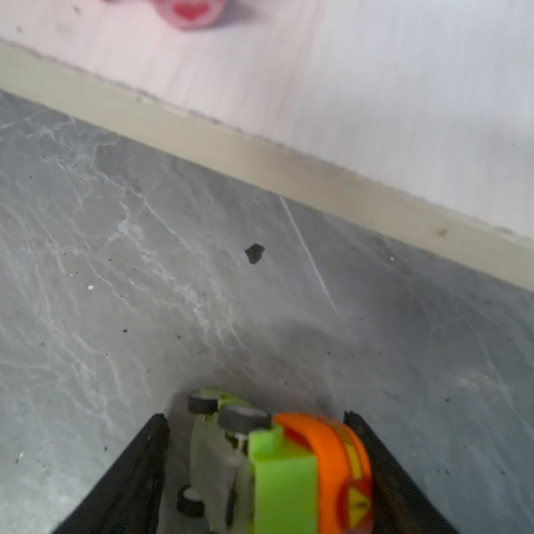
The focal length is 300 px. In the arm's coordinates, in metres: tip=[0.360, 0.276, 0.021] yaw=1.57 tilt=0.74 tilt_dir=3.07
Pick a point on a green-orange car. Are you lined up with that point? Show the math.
Green-orange car: pixel (282, 472)
Going straight down, the gripper lands at: (252, 429)
Error right in the image ≈ 0.004 m
Error up in the image ≈ 0.001 m
Image right, in the arm's axes = (cos(yaw), sin(yaw)) = (cos(1.57), sin(1.57)) = (0.001, 1.000)
Image up, in the arm's axes = (-sin(yaw), cos(yaw)) = (-1.000, 0.001)
Move = error right · image right + error up · image up = 0.004 · (0.001, 1.000) + 0.001 · (-1.000, 0.001) = (-0.001, 0.004) m
Target = tip + move = (0.360, 0.276) + (-0.001, 0.004) = (0.359, 0.280) m
Length of the move = √((-0.001)² + 0.004²) = 0.004 m
Lined up (within 0.02 m)? 0.004 < 0.02, so yes
